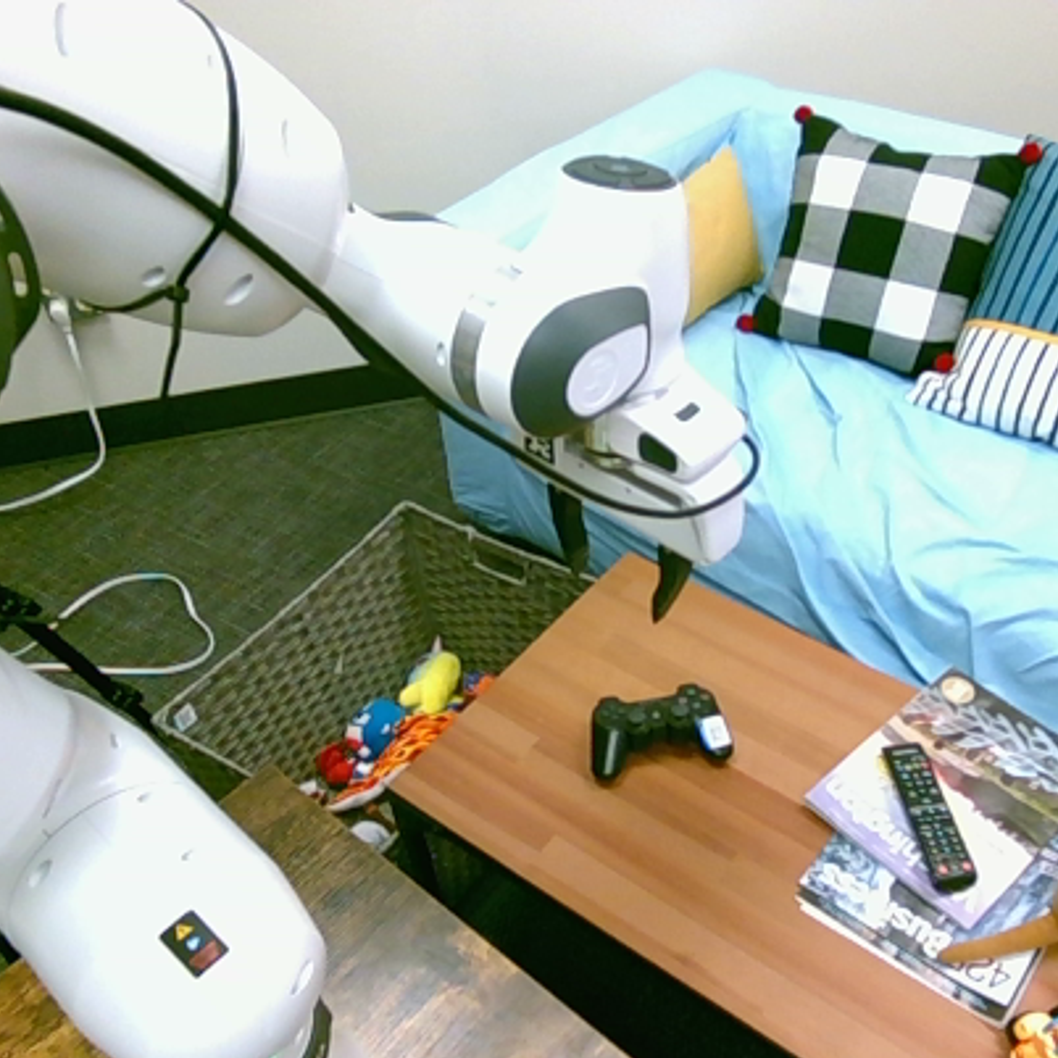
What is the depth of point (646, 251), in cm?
59.6
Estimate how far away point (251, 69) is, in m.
0.363
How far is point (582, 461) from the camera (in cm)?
75.9
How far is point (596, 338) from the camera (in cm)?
56.6
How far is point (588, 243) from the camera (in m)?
0.576
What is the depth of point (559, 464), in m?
0.781
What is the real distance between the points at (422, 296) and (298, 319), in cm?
18.8
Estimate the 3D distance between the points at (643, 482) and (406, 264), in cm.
22.2
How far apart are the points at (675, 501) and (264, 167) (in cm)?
40.3
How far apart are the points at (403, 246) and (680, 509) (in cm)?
24.8
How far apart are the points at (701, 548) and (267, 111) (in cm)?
42.6
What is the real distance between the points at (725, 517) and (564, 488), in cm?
15.5
